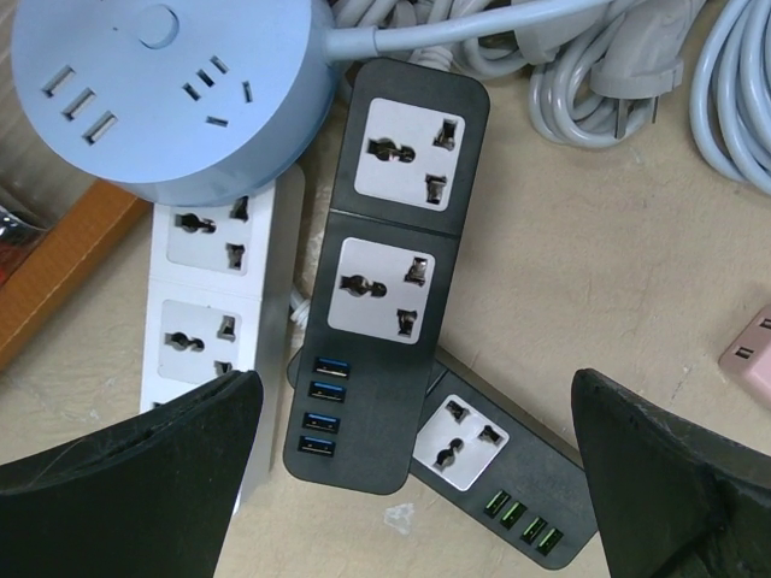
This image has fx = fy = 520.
- The round blue socket hub near x=170, y=84 sideways from the fingers: how far?
- Left by 3.2 inches.
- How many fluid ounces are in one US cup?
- 8 fluid ounces
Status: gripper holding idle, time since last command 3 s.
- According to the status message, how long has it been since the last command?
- 3 s
- How far forward, along the gripper's axis, is the round blue socket hub near x=170, y=84 from the tips of the jaws?
- 3.3 inches.
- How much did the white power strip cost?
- The photo can't tell us its price.
- Check whether the white strip near x=206, y=277 lies right of the TCP. Write 1 for yes and 0 for no.
- 0
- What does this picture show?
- Several power strips and coiled cables lie on a beige surface, with dark gripper fingers at the bottom edge.
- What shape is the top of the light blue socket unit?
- It is round.
- What is the forward (approach-axis) distance from the jaw tips to the white strip near x=206, y=277?
- 2.5 inches.
